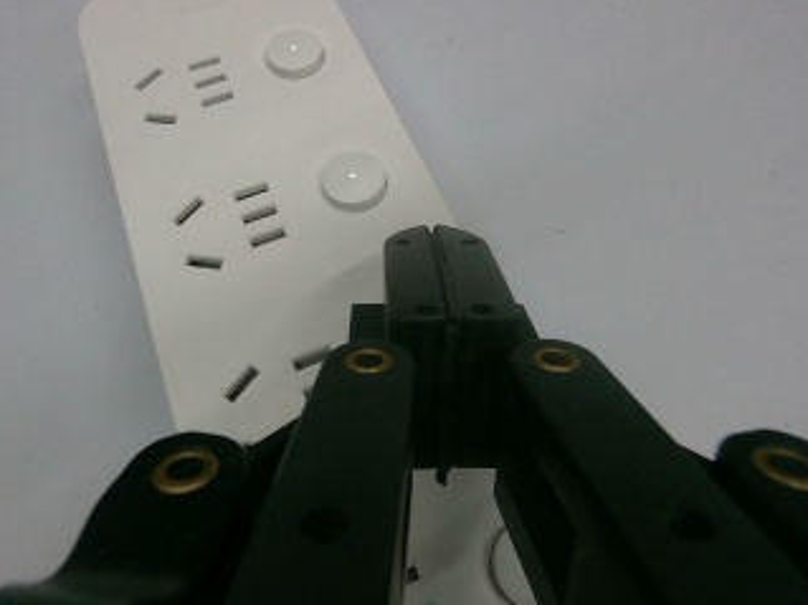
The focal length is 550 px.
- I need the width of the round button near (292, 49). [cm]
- 1.4 cm
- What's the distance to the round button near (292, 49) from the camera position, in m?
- It's 0.136 m away.
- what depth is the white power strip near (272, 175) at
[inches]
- Approximately 4.8 in.
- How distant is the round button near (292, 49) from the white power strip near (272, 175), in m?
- ~0.037 m
